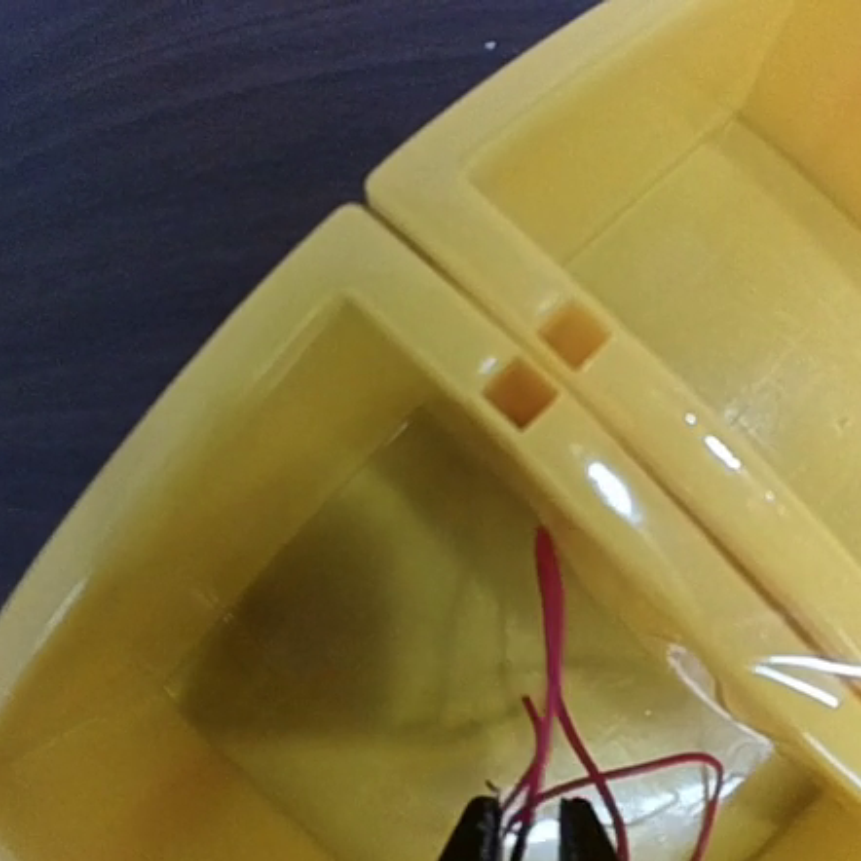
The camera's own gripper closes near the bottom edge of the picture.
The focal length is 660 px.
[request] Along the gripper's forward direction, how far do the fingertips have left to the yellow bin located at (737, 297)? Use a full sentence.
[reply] The axial distance from the jaws to the yellow bin located at (737, 297) is 9.9 cm.
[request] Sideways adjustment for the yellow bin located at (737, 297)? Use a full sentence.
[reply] Seen from the wrist camera, the yellow bin located at (737, 297) is offset from the fingertips by 5.2 cm to the right.
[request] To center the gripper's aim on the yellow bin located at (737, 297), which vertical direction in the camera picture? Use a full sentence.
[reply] For the fingers to point right at the yellow bin located at (737, 297), the wrist-cam view says move up.
